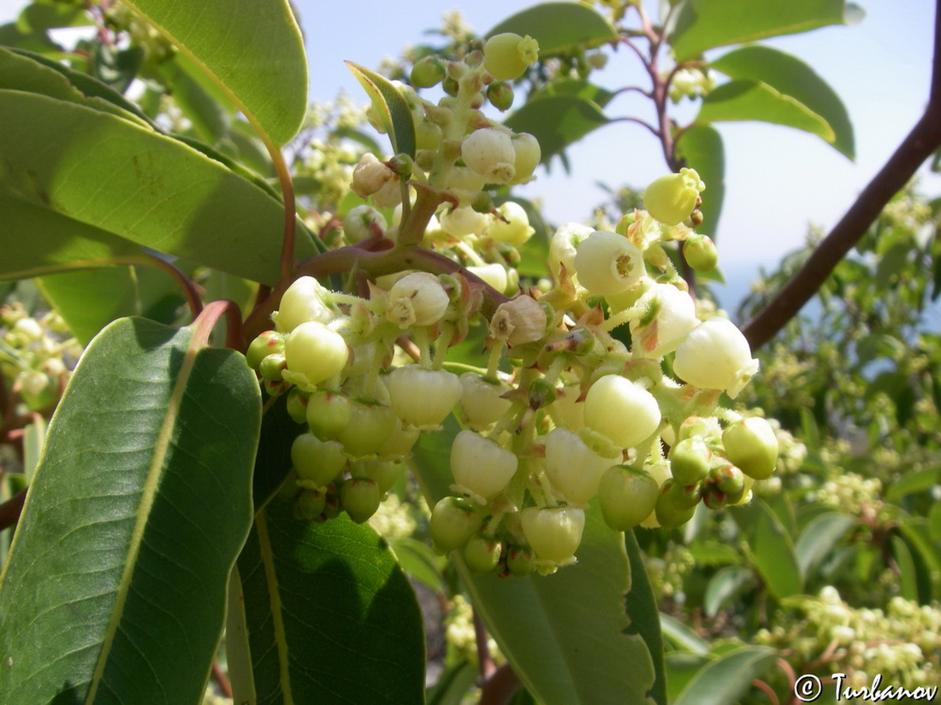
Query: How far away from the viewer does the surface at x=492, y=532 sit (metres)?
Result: 0.130
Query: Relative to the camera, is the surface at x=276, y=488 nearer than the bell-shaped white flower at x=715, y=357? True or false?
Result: False
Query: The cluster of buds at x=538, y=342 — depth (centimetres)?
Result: 12.8
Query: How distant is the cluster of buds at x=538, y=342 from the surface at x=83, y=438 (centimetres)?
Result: 4.6
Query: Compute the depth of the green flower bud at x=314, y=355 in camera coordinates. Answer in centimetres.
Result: 12.1
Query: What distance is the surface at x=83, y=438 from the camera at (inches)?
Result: 4.9
